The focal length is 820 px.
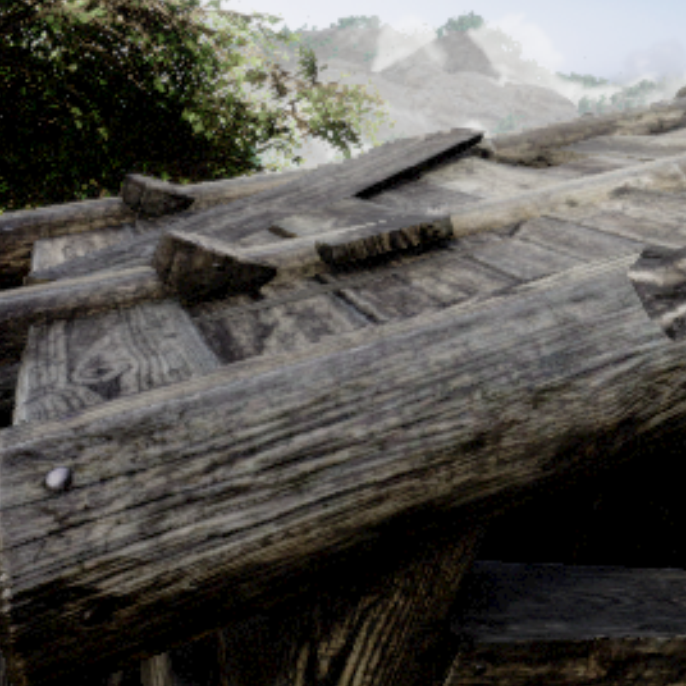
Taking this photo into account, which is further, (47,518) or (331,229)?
(331,229)

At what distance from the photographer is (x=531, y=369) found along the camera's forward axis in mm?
1865

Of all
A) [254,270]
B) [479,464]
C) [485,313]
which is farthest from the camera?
[254,270]

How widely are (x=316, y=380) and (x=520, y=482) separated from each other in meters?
0.53

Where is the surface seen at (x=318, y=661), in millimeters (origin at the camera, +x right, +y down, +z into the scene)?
(-46, 760, 2016)

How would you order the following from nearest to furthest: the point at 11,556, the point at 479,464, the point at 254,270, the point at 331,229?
the point at 11,556, the point at 479,464, the point at 254,270, the point at 331,229

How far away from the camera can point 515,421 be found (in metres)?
1.83

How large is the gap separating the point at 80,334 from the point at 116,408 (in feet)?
5.55

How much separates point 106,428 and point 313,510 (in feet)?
1.46

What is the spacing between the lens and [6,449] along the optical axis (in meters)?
1.76

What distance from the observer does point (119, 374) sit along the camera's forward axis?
2.94 meters

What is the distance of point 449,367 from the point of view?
186cm

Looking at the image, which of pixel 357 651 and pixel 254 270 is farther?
pixel 254 270

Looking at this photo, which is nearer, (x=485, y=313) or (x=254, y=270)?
(x=485, y=313)

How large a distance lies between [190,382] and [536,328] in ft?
2.64

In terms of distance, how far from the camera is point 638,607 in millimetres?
2396

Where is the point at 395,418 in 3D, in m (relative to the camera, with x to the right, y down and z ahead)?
(0.12, 0.16, 1.80)

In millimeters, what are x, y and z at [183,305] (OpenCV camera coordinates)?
(-637, -156, 3633)

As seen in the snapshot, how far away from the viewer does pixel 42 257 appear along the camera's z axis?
210 inches

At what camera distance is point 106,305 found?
3.75 m

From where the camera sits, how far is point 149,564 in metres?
1.67

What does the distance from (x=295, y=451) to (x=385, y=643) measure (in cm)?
59

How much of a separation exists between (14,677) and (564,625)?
1.31 meters
